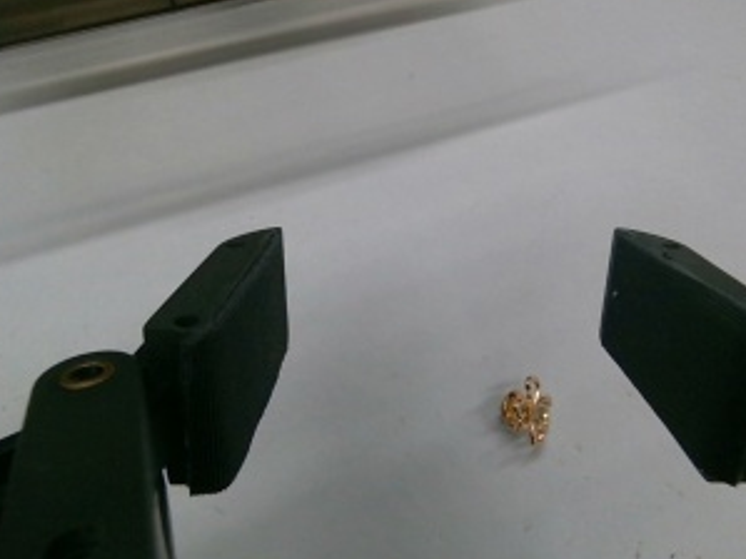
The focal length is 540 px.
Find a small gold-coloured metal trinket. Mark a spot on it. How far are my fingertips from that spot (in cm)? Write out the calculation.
Where the fingertips would meet: at (460, 271), depth ≈ 11.2 cm
Small gold-coloured metal trinket: at (522, 405), depth ≈ 15.3 cm
Ahead = object depth - fingertip depth = 15.3 - 11.2 = 4.1 cm
Right of the fingertips ≈ 2.1 cm
Down from the fingertips ≈ 3.8 cm
Straight-line distance = sqrt(ahead^2 + right^2 + down^2) = sqrt(4.1^2 + 2.1^2 + 3.8^2) = 6.0 cm
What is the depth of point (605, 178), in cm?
20.3
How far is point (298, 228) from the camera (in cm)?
18.5
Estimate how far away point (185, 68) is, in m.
0.219
